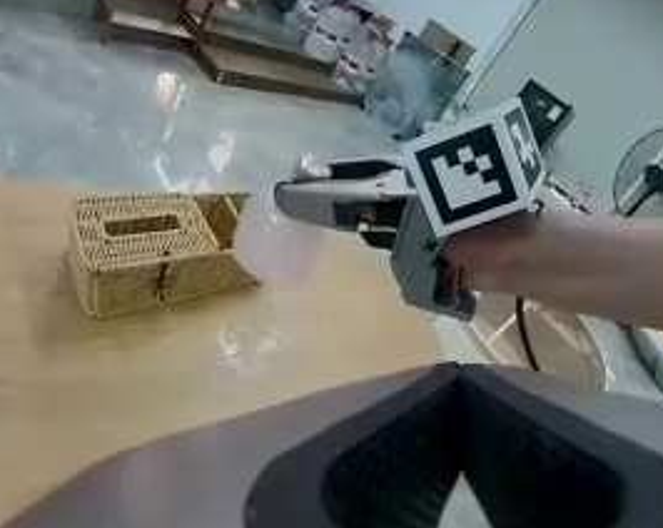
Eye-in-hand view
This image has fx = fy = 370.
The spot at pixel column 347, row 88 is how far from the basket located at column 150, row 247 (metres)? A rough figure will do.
3.06
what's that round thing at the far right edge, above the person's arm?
it looks like a fan with a round wire cage.
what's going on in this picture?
someone's hand is working a gripper with a black and white marker cube on it, holding something pale and see-through over a light wooden table next to a woven box.
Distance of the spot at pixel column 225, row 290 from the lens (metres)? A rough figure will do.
0.66
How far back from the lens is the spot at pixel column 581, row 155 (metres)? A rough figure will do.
2.67
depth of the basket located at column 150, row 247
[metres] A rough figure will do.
0.52
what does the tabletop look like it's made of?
light-coloured wood
